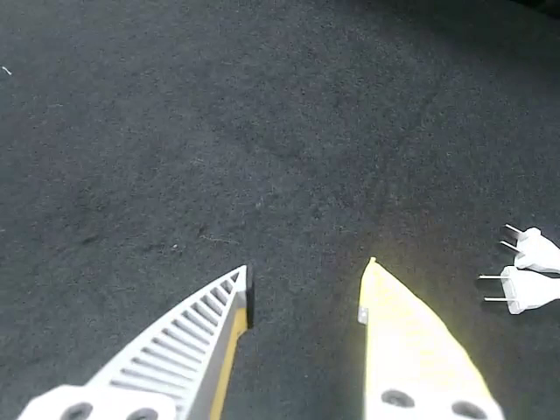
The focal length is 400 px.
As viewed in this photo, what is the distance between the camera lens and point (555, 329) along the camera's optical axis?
211mm

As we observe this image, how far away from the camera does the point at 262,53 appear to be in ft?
0.95

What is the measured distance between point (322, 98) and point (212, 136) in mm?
81

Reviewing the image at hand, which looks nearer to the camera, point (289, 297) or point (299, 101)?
point (289, 297)

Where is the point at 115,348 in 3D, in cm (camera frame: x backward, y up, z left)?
(-18.8, -6.7, 7.3)

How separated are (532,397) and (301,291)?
0.403 feet

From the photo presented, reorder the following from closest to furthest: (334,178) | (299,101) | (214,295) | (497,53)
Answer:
(214,295)
(334,178)
(299,101)
(497,53)

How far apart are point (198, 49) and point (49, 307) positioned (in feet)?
0.63

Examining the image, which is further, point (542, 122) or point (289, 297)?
point (542, 122)

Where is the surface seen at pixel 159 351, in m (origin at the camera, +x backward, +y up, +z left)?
(-0.086, -0.031, 0.024)

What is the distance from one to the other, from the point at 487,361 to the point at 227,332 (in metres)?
0.16

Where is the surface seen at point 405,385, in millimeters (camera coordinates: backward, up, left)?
(-76, -34, -26)

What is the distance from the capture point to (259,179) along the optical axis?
9.38 inches

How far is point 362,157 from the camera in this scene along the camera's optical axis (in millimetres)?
253

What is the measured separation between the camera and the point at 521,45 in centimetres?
32.0

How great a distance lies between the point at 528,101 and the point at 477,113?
0.152ft

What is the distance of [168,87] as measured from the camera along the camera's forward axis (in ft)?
0.87

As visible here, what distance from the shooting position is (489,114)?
28.0 centimetres

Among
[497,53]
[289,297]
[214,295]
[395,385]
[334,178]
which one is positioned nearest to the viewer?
[395,385]

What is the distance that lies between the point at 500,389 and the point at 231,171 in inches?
7.11

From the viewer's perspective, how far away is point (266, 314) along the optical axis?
0.660 feet

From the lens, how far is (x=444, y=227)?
23.4 cm
